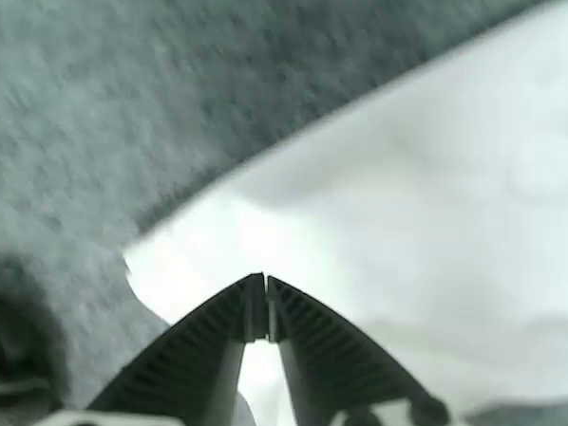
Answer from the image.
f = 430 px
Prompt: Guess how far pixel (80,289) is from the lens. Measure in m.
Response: Roughly 0.167 metres.

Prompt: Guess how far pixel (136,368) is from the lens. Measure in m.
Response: Roughly 0.089 metres.

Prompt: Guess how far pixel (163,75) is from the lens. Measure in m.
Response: Roughly 0.137 metres.

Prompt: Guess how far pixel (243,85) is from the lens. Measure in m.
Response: Roughly 0.138 metres.

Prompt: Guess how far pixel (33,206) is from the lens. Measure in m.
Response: Roughly 0.154 metres.

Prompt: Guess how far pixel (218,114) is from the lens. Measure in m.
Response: Roughly 0.142 metres.

